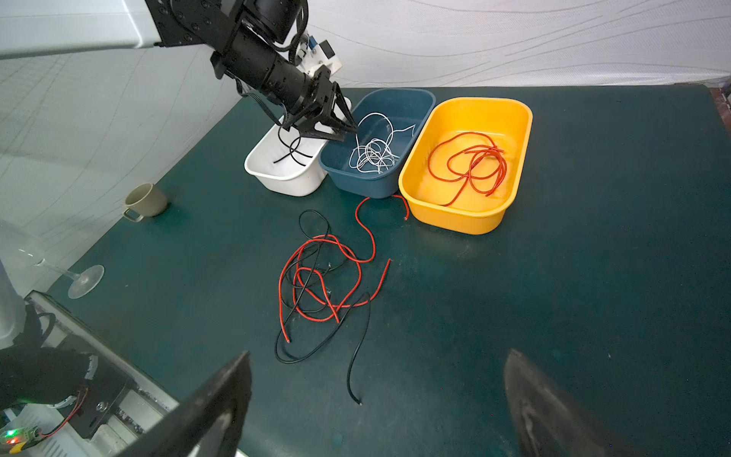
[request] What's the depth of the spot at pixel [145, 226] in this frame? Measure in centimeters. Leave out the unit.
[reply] 58.8
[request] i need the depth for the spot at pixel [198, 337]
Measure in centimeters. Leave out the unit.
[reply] 39.4
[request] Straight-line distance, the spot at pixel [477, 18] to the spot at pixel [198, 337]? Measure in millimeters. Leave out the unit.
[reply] 741
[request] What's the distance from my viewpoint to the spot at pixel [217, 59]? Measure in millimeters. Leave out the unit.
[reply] 311
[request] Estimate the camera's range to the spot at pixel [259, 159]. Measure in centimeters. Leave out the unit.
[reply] 54.5
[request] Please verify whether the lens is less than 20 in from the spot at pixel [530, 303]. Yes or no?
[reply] yes
